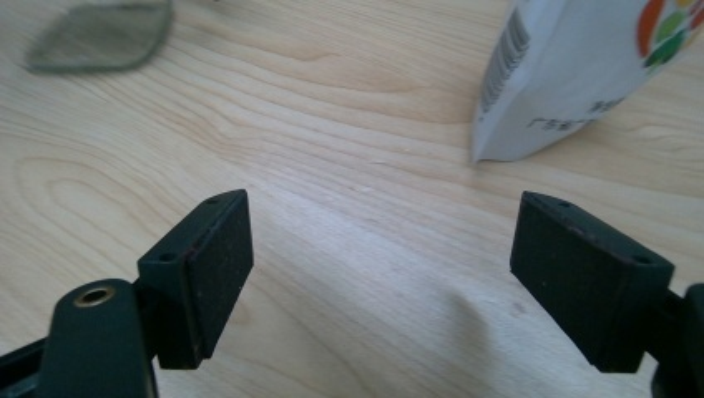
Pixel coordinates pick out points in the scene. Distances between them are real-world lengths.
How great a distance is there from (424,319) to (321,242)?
0.043 meters

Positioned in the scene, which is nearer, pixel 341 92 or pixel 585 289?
pixel 585 289

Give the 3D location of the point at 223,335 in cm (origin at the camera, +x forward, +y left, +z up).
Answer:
(11.1, 4.0, -4.2)

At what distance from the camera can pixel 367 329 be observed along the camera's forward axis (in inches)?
4.42

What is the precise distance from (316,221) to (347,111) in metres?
0.059

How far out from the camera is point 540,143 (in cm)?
14.2

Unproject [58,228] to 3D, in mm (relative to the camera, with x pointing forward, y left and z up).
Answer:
(133, 109, -11)

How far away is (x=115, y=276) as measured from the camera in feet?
0.401

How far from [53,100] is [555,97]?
218 mm

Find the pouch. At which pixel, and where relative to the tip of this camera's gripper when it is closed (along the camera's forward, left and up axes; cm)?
[573,78], offset (0.4, -6.4, 4.6)

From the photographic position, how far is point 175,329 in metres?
0.064

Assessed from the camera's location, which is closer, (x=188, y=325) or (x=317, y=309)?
(x=188, y=325)

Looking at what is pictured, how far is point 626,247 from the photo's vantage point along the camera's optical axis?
66 millimetres

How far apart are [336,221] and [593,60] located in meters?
0.099

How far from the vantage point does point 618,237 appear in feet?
0.230

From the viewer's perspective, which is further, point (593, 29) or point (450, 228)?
point (450, 228)

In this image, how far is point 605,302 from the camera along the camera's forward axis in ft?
0.218

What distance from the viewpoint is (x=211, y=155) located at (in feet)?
0.499
